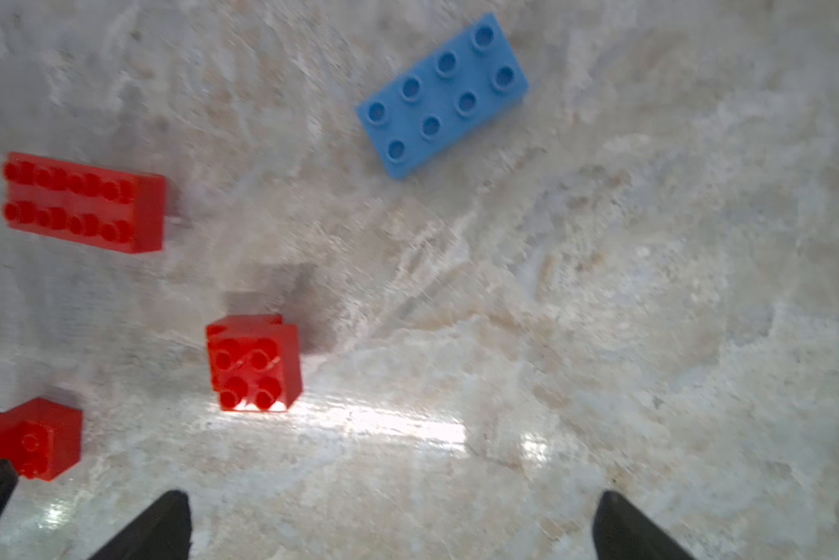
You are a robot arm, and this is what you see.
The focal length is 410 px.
the longer blue plastic brick at pixel 467,81 how wide
Round it. Say it as you would aloud.
three centimetres
What's the real length of the longer red block at pixel 80,203, longest dimension? Round it. Say it as you would aloud.
seven centimetres
